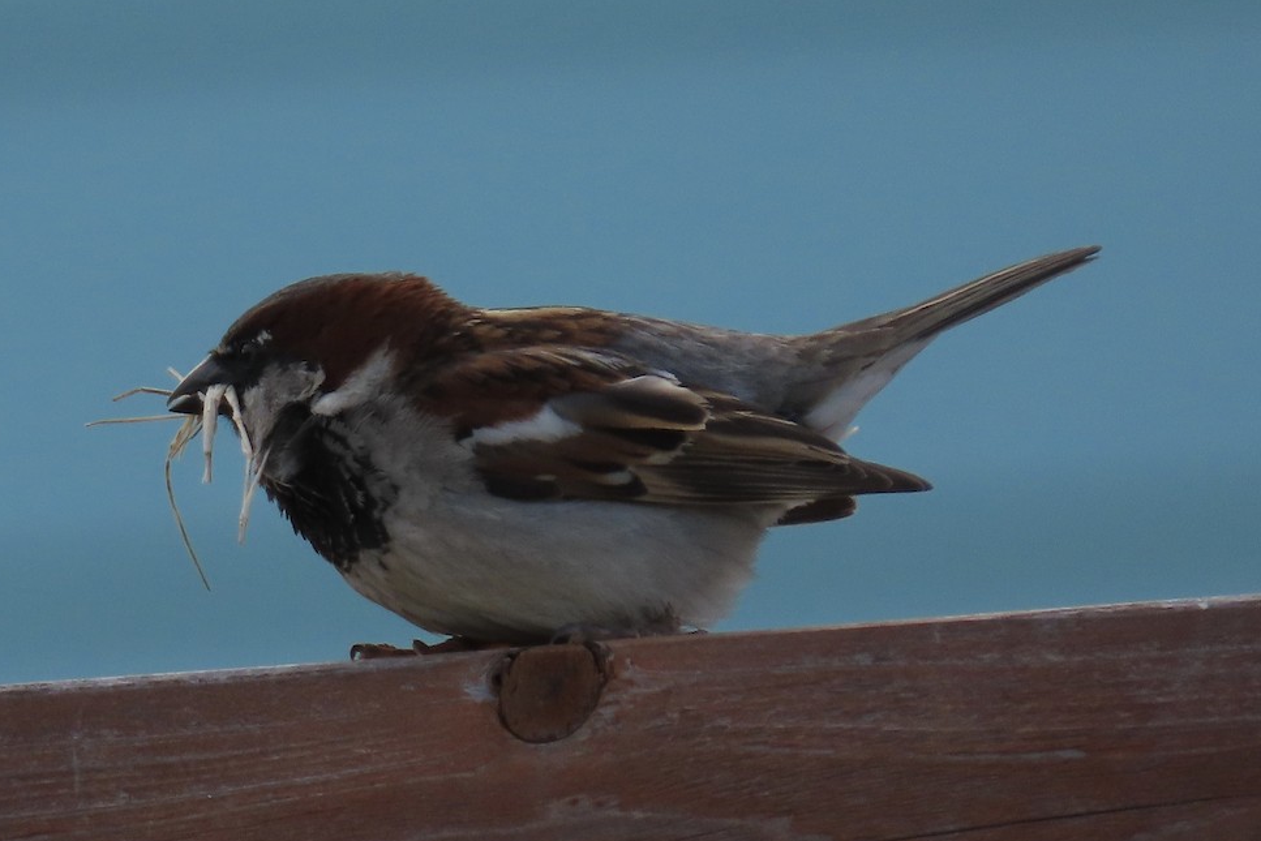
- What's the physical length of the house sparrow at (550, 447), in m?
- 0.138 m
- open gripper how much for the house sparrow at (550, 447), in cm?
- 4.9 cm
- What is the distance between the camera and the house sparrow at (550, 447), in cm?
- 43.0 cm
